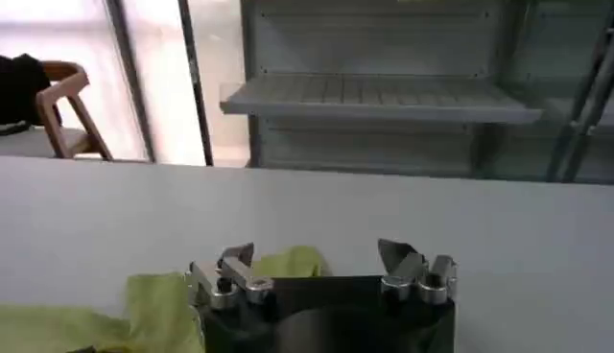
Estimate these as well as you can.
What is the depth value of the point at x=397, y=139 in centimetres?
129.2 centimeters
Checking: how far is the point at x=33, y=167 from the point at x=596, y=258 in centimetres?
65.2 centimeters
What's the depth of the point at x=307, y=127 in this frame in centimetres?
131.7 centimeters
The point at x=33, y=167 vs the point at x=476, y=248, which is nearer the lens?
the point at x=476, y=248
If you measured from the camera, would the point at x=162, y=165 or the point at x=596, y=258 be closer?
the point at x=596, y=258
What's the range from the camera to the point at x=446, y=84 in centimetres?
108.0 centimeters
